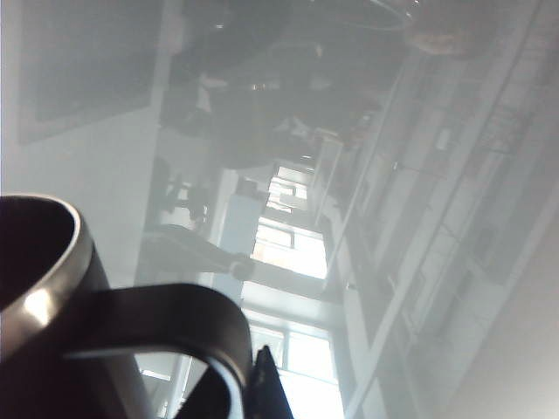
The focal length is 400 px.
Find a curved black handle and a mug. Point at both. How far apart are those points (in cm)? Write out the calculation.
Curved black handle: pixel (193, 320), depth ≈ 7.8 cm
Mug: pixel (72, 332), depth ≈ 7.6 cm
Gap across the image ≈ 2.3 cm
Depth gap = 7.8 − 7.6 = 0.2 cm
Total distance = √(gap across the image² + depth gap²) = √(2.3² + 0.2²) = 2.3 cm
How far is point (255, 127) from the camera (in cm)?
31.8
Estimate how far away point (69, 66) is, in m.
0.304
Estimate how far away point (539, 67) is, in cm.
28.8
